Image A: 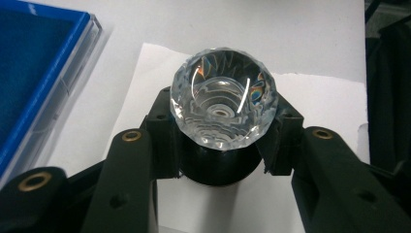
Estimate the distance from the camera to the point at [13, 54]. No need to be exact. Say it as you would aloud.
one hundred thirty millimetres
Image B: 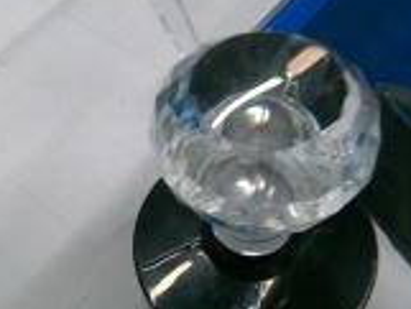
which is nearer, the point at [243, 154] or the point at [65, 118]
the point at [243, 154]
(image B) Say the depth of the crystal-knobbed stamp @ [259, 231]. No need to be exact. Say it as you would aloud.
eighty-nine millimetres
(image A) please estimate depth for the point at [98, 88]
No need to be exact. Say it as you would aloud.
one hundred thirty-eight millimetres
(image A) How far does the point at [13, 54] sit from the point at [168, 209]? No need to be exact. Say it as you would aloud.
one hundred thirty-four millimetres
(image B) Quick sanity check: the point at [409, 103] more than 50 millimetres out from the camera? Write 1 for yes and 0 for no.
1
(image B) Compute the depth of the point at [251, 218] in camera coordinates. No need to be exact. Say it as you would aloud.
eighty-six millimetres
